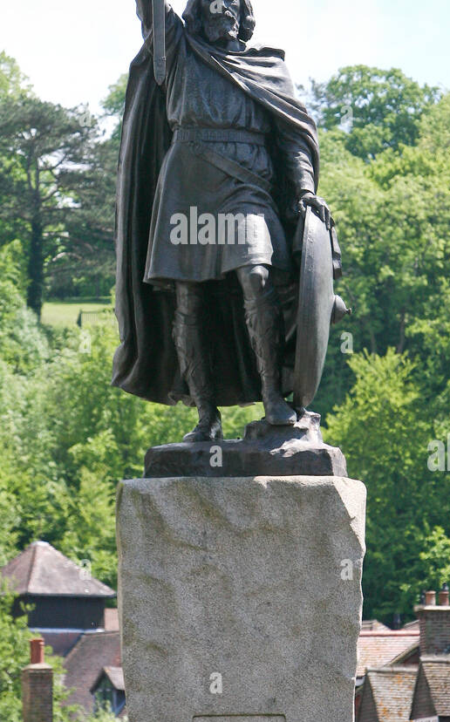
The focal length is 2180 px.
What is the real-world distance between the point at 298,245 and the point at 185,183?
714 mm

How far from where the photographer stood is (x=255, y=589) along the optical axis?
37.0ft

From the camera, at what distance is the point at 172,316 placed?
39.9 feet

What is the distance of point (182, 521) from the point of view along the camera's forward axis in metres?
11.4

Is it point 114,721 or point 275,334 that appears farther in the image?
point 114,721

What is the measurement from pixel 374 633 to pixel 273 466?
54.1 m

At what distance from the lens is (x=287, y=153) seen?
39.4ft

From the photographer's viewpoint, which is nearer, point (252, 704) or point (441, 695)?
point (252, 704)

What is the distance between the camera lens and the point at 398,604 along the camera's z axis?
7688 centimetres

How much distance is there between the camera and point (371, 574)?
7727 centimetres

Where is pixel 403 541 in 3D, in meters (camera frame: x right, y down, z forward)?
(6.30, 6.39, 77.29)

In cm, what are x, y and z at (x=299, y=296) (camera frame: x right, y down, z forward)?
(40, -34, 1155)

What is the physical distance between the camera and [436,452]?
259 feet

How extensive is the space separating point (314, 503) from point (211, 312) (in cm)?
135

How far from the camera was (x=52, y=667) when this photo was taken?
6774 centimetres

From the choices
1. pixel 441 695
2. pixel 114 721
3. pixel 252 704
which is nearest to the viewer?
pixel 252 704

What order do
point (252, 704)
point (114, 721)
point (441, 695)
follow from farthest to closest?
point (114, 721) > point (441, 695) > point (252, 704)

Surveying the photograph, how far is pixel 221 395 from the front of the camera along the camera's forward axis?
1215 cm

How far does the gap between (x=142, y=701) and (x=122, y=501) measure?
3.43 ft

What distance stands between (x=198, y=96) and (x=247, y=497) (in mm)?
2243

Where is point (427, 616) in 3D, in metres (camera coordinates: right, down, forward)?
(5.22, 6.56, 56.40)

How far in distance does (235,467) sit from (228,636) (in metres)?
0.90

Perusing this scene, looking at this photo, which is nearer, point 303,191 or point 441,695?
point 303,191
